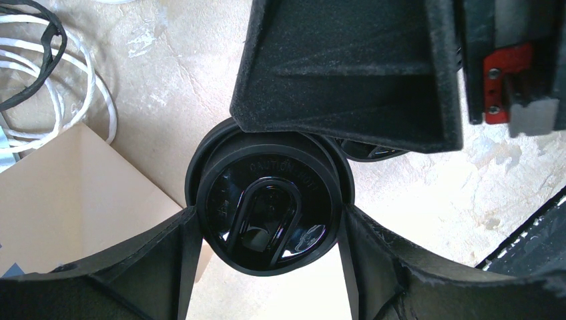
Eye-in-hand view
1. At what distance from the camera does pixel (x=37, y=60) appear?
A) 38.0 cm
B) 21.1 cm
B) 21.1 cm
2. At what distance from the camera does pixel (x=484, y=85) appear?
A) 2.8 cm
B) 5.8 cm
B) 5.8 cm
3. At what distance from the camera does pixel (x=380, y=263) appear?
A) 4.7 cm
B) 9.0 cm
B) 9.0 cm
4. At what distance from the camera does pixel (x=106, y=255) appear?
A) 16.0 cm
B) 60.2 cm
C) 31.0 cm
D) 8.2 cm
D) 8.2 cm
